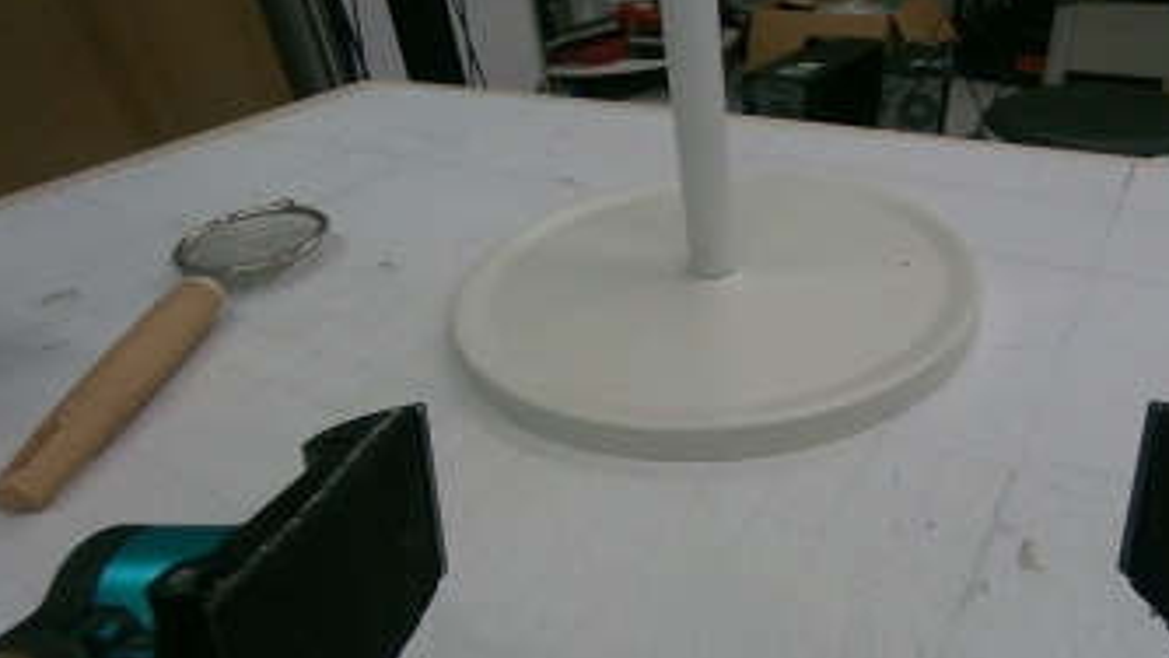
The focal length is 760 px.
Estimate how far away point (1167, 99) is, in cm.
115.5
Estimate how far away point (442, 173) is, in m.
0.464
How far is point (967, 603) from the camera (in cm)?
18.4
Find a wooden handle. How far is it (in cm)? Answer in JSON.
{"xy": [145, 355], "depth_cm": 28.0}
